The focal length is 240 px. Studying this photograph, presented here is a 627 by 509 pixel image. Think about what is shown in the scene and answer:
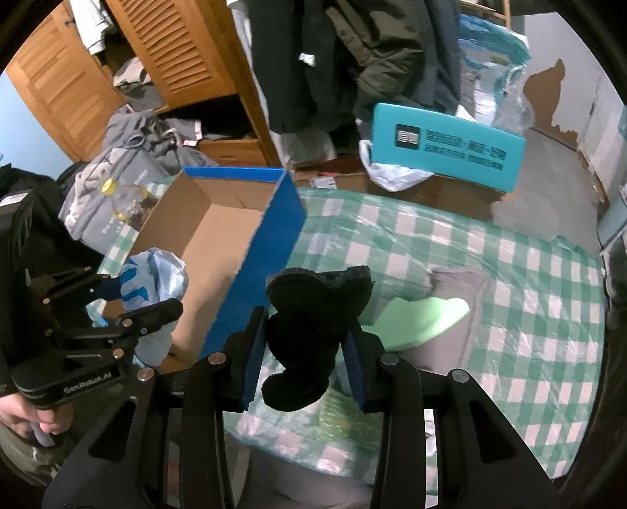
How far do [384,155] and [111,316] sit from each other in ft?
2.004

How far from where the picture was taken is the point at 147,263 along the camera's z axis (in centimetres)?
15.0

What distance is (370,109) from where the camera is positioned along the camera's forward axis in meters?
0.421

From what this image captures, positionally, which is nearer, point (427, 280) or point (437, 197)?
point (427, 280)

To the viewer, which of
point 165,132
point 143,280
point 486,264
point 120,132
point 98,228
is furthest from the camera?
point 165,132

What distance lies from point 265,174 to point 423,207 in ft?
0.809

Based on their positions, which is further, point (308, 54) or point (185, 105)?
point (185, 105)

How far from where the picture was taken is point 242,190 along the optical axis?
1.268ft

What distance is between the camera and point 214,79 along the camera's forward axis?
588mm

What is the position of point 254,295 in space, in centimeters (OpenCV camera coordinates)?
(-6.2, 5.3, 29.6)

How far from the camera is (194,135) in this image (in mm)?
905

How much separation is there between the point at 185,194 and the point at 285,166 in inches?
18.87

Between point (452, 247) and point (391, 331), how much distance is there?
163 millimetres

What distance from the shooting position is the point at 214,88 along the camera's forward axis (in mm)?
622

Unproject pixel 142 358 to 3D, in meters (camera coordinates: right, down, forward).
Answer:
(-0.130, 0.085, 0.149)

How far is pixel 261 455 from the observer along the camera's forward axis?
23.2cm

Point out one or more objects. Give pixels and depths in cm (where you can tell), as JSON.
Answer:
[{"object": "checked cloth", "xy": [510, 313]}, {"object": "fuzzy black sock", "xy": [310, 313], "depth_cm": 10.4}]

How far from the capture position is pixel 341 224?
36.6cm
